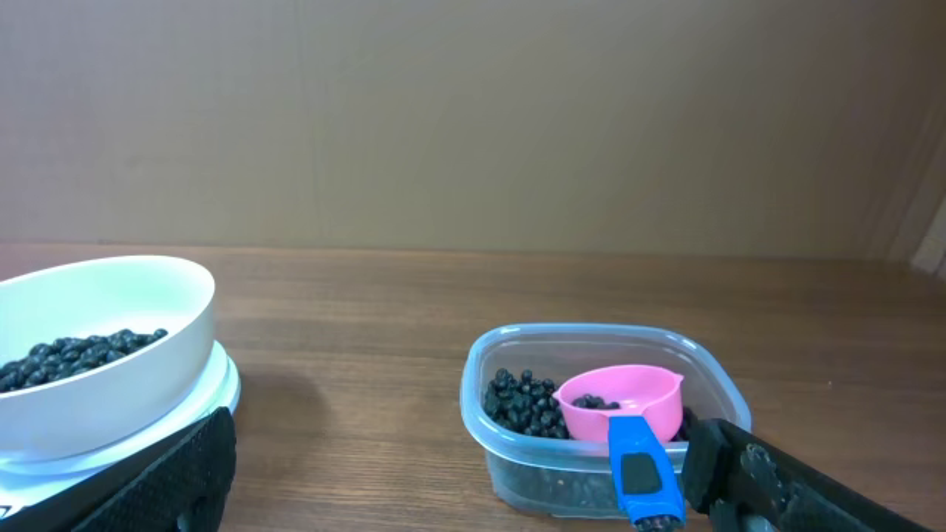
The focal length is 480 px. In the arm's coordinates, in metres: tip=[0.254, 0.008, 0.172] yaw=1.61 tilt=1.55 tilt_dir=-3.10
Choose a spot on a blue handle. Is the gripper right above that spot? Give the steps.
Blue handle: pixel (637, 472)
Going straight down, the gripper lands: below the image
Offset right in the image ≈ 0.072 m
Offset up in the image ≈ 0.074 m
Image right, in the arm's axes = (cos(yaw), sin(yaw)) = (cos(1.61), sin(1.61)) = (-0.039, 0.999)
Image up, in the arm's axes = (-sin(yaw), cos(yaw)) = (-0.999, -0.039)
Move = offset right · image right + offset up · image up = 0.072 · (-0.039, 0.999) + 0.074 · (-0.999, -0.039) = (-0.077, 0.069) m
Goal = tip + move = (0.254, 0.008) + (-0.077, 0.069) = (0.177, 0.077) m
Length of the move = √((-0.077)² + 0.069²) = 0.103 m
Lined up (within 0.02 m)? 0.103 ≥ 0.02, so no
